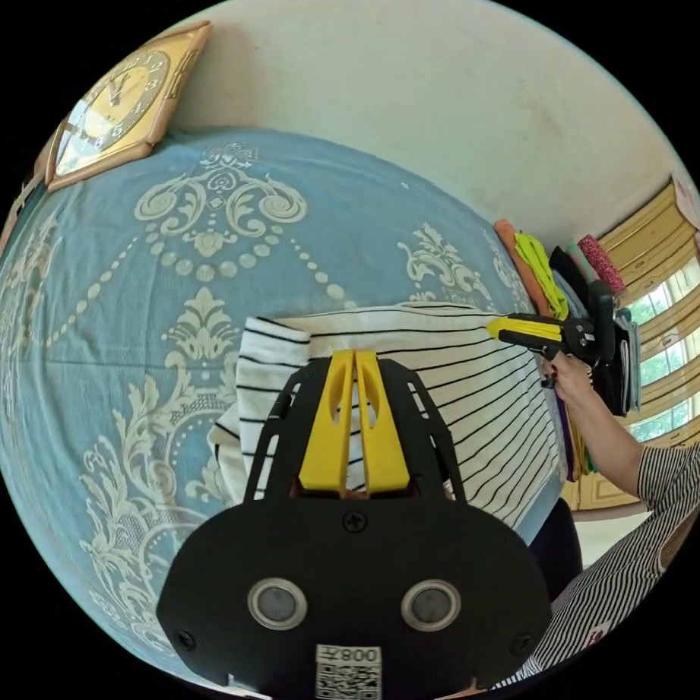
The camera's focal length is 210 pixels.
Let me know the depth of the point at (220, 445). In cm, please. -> The depth is 16.2 centimeters.
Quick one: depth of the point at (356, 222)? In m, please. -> It's 0.377 meters away.
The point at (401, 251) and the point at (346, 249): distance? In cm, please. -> 13.2 centimeters
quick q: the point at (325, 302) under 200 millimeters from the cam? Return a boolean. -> False
